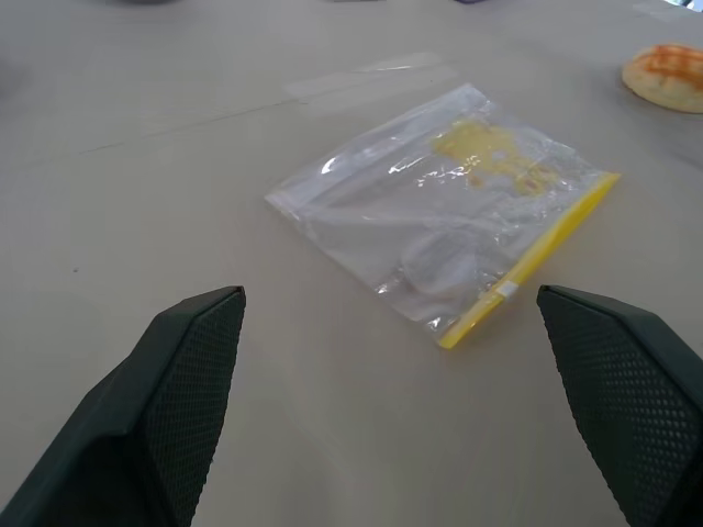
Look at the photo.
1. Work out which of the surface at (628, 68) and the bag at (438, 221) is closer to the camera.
bag at (438, 221)
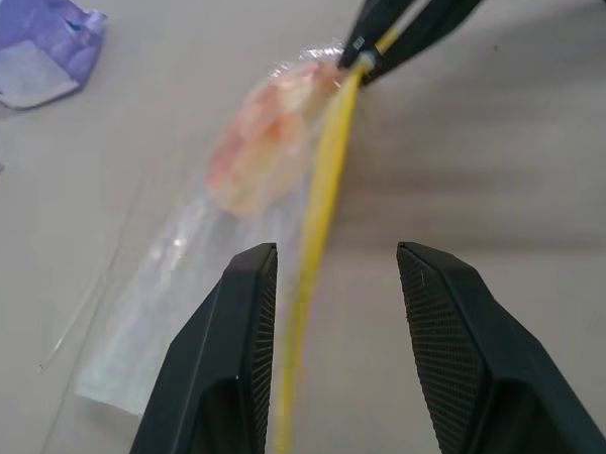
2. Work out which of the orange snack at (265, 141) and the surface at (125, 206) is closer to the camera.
orange snack at (265, 141)
